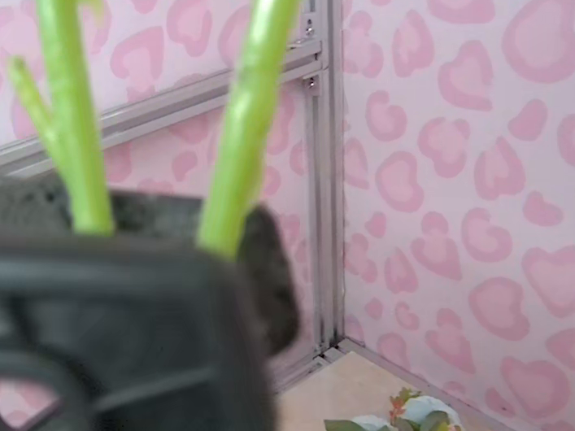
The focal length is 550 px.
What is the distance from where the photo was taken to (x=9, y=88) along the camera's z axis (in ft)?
1.67

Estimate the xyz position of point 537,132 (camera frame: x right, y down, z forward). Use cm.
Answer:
(22.4, -6.6, 61.1)

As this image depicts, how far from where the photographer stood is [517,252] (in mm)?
656

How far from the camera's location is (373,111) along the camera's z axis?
0.74m

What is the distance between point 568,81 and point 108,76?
426 millimetres

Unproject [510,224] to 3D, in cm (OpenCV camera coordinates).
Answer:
(22.2, 1.6, 65.4)

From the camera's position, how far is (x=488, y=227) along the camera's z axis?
67.1 centimetres

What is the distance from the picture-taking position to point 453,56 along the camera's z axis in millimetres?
649

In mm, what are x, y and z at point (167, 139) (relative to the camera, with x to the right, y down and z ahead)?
(-143, -82, 642)

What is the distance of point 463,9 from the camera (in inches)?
24.80

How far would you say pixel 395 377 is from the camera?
78.1 centimetres

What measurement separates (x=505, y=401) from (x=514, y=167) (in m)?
0.27

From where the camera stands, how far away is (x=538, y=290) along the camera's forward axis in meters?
0.65

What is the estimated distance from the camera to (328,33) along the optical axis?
72.6 centimetres

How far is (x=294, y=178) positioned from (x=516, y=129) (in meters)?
0.27
